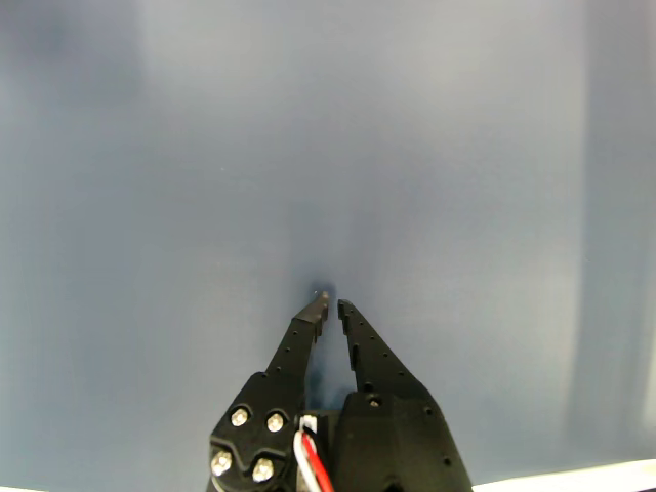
What is the distance between the camera and pixel x=83, y=450 (cm)?
Answer:
15.2 cm
What is the distance between the camera and pixel x=413, y=97 (cm)?
Answer:
15.1 cm
What is the distance between the camera and pixel x=68, y=429 (cm)?
Answer:
15.2 cm
What is the distance between the camera and pixel x=582, y=208 (cm)?
Answer:
15.6 cm
What is the distance between the camera and pixel x=113, y=54 (cm)?
Answer:
14.7 cm
What is the distance between the camera and pixel x=226, y=276 (cm)?
Answer:
15.1 cm
Measure pixel x=68, y=429 to pixel x=413, y=97, straight line. Use cm.
Answer:
29.4 cm
